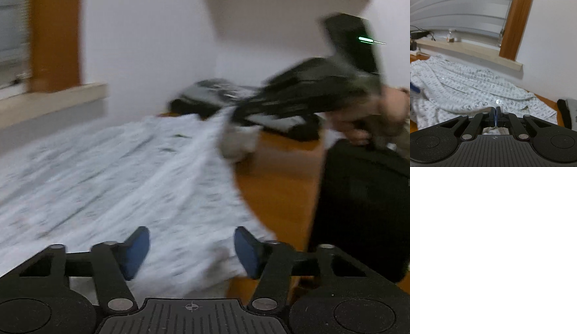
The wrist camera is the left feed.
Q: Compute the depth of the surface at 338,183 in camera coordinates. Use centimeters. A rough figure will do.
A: 62 centimeters
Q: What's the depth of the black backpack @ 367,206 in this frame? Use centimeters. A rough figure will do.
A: 55 centimeters
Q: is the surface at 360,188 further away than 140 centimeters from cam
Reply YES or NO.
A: NO
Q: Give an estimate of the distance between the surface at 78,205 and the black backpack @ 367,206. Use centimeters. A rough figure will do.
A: 66 centimeters
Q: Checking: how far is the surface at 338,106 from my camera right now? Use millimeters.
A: 228 millimeters
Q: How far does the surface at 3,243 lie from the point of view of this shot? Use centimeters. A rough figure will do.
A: 18 centimeters
